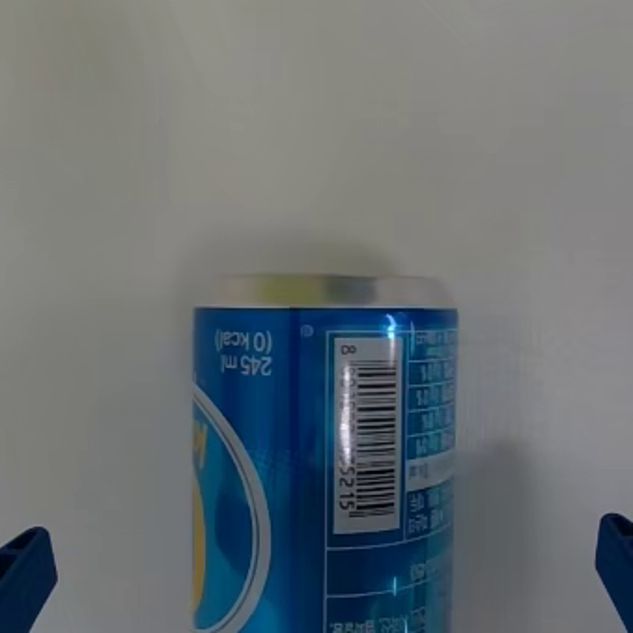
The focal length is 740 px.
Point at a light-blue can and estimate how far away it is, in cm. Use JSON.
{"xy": [325, 592], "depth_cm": 12.6}
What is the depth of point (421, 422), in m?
0.131
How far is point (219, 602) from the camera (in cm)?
13.4
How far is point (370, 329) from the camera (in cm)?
12.5
